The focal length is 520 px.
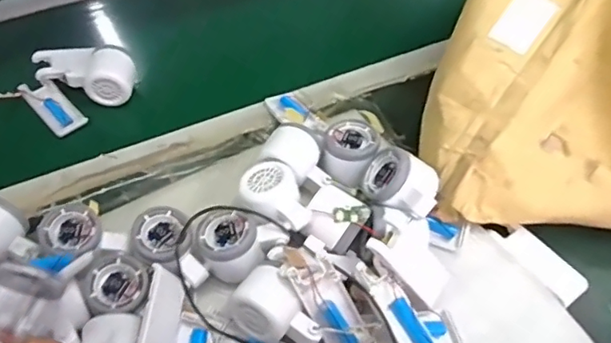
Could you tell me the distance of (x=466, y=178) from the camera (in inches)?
22.59

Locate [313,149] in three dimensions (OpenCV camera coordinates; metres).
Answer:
(0.005, -0.022, 0.564)

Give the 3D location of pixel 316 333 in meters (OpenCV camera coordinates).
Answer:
(0.008, 0.141, 0.455)

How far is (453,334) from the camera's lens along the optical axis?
0.51 meters

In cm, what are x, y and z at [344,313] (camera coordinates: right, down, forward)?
(3.2, 12.6, 46.4)

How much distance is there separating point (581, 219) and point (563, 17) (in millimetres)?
206

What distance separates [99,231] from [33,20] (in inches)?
16.70

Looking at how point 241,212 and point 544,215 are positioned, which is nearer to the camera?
point 241,212

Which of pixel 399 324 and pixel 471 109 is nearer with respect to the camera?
pixel 399 324

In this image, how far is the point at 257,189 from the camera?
1.677 feet

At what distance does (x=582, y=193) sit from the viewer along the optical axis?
58.5 centimetres

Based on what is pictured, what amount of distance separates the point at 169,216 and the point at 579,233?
443 mm

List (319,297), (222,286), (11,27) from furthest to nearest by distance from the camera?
1. (11,27)
2. (222,286)
3. (319,297)

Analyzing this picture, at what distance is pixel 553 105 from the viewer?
59.4 centimetres

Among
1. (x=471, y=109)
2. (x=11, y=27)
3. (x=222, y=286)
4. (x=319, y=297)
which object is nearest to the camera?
(x=319, y=297)

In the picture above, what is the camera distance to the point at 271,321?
1.481 ft

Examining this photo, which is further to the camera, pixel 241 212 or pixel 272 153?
pixel 272 153

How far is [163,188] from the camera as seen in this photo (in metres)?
0.56

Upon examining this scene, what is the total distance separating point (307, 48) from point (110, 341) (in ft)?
1.81

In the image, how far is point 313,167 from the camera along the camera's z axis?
1.863 feet

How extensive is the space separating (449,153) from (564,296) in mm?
180

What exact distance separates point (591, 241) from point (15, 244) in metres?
0.60

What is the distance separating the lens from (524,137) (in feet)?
1.91
